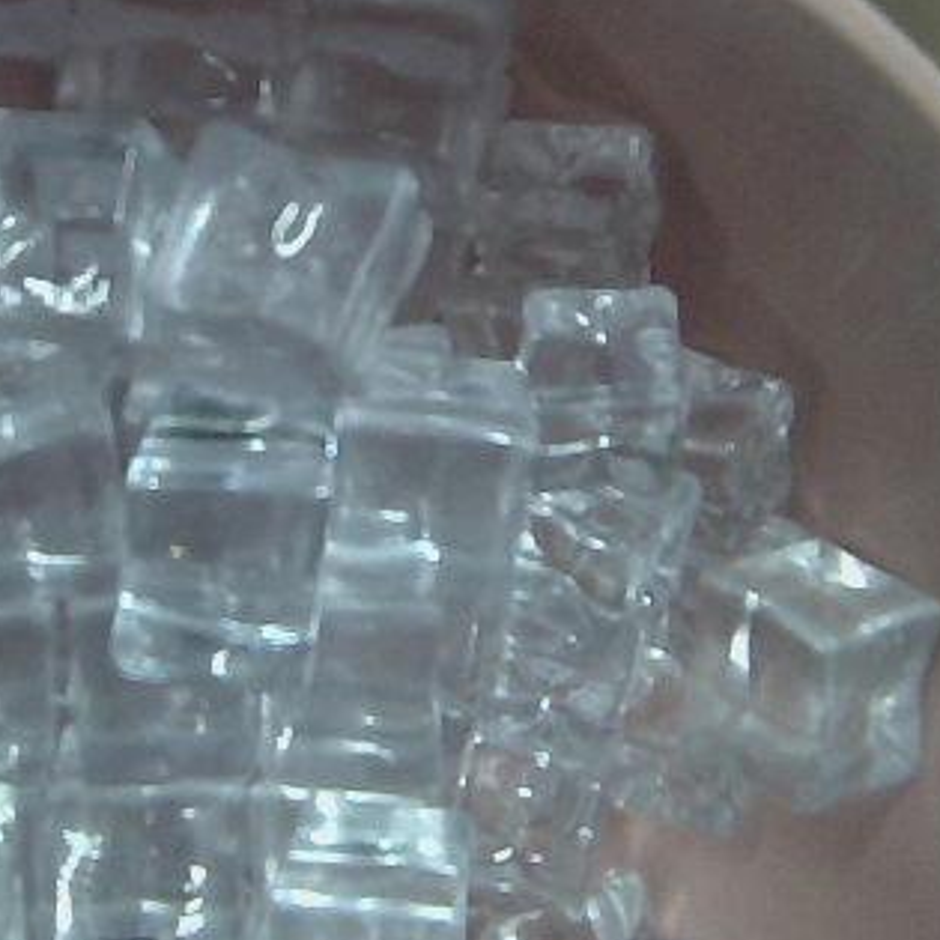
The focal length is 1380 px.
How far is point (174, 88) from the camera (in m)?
0.147
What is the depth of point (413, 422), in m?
0.155
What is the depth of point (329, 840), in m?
0.164
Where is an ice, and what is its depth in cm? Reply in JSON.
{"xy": [189, 16], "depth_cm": 14.7}
